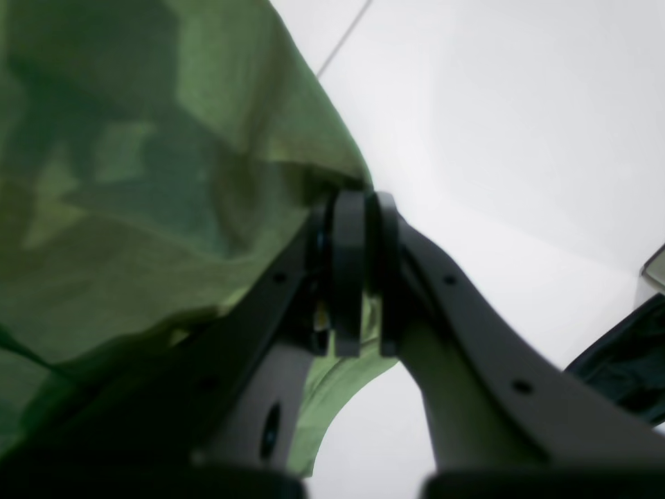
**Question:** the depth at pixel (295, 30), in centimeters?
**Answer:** 13.4 centimeters

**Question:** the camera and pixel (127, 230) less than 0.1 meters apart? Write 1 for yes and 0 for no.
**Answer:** 0

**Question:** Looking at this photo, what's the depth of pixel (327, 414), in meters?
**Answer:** 0.252 meters

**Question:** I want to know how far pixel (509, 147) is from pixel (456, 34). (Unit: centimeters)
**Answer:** 6.8 centimeters

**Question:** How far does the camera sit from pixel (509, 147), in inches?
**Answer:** 7.7 inches

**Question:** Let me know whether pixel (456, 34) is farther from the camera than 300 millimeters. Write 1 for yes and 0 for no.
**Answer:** 0

